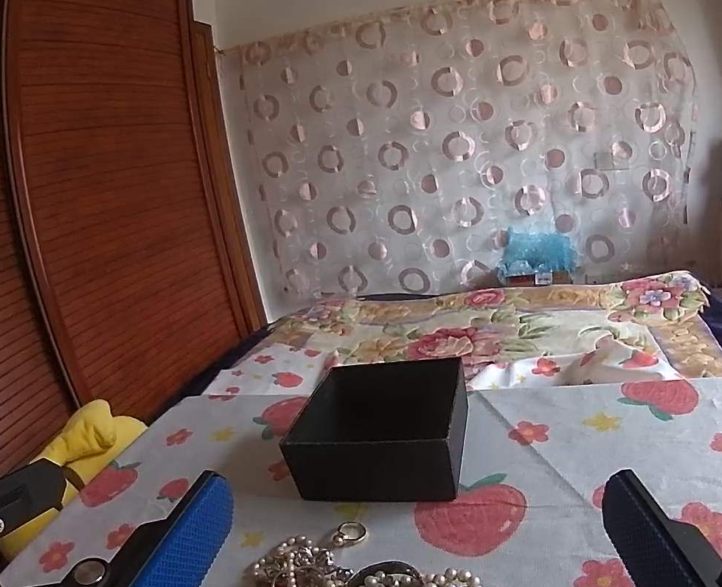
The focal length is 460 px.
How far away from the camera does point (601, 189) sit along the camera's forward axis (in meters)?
1.880

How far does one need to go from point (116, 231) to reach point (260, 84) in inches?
60.36

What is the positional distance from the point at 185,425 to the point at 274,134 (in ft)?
6.806

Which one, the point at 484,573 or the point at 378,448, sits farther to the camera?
the point at 378,448

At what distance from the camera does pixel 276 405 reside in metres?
0.512

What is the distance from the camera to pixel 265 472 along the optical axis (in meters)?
0.387

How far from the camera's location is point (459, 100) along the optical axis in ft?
6.510

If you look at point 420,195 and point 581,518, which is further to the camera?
point 420,195

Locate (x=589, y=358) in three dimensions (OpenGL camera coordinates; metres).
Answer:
(0.493, -0.132, -0.890)

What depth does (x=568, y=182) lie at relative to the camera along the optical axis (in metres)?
1.945

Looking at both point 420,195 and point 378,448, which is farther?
point 420,195

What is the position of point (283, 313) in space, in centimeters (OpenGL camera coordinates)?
(-44.7, -10.7, -260.2)

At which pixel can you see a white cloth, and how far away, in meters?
(606, 562), 0.206 meters

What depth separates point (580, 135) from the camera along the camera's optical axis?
1.847 m

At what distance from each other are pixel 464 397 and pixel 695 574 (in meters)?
0.334

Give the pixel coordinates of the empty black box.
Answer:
[382, 435]

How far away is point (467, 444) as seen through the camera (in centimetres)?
36.3

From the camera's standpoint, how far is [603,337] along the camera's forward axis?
1.071 metres

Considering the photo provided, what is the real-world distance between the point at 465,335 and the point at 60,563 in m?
1.159
